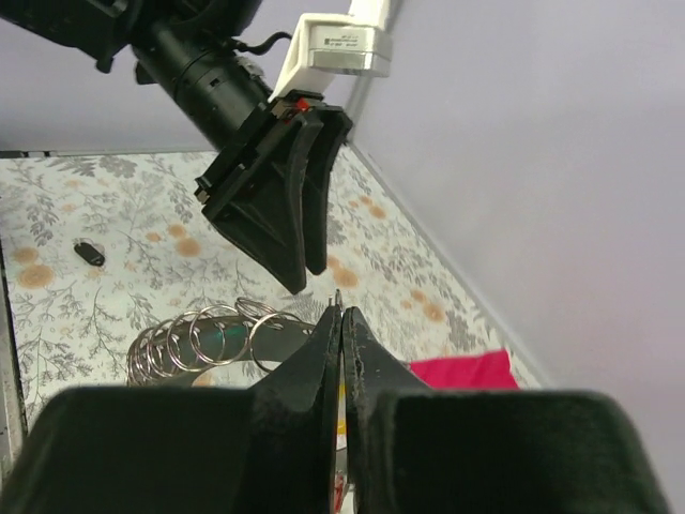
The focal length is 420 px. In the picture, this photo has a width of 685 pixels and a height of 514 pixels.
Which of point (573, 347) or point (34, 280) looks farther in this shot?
point (573, 347)

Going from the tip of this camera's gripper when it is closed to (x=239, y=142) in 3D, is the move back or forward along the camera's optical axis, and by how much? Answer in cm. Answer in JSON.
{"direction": "forward", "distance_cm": 11.5}

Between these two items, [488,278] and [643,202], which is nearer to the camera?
[643,202]

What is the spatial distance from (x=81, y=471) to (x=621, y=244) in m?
0.72

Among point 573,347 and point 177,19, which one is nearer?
point 177,19

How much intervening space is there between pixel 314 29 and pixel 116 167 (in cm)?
62.7

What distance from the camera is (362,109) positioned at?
40.55 inches

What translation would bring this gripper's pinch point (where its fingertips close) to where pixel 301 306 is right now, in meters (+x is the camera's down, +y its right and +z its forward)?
(0.053, -0.071, 0.516)

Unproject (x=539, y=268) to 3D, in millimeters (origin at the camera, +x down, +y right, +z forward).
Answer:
(11, 337, 726)

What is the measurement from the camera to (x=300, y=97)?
0.26m

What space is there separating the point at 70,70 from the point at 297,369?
2.655 ft

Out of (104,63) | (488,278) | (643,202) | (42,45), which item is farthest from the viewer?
(488,278)

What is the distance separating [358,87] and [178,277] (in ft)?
2.08

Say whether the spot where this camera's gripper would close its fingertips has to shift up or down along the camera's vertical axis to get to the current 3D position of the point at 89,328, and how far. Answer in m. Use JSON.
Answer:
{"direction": "down", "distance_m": 0.066}

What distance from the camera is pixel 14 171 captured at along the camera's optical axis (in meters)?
0.65

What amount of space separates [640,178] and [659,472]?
44.4cm

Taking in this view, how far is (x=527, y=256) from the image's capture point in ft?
2.43

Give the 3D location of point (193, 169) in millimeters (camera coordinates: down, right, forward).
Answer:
(-174, -290, 790)

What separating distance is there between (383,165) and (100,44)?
2.600 feet

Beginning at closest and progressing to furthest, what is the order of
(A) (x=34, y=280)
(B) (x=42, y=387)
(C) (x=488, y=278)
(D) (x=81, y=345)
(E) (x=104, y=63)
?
1. (E) (x=104, y=63)
2. (B) (x=42, y=387)
3. (D) (x=81, y=345)
4. (A) (x=34, y=280)
5. (C) (x=488, y=278)

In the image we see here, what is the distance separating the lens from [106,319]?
0.54 m

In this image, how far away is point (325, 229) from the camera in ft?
1.06

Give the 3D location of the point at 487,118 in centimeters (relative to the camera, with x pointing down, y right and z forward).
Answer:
(-25.9, 25.5, 75.4)

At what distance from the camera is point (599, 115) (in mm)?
604

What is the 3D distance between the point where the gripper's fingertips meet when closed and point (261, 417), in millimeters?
117

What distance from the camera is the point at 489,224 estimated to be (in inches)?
31.26

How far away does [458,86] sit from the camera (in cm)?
79.0
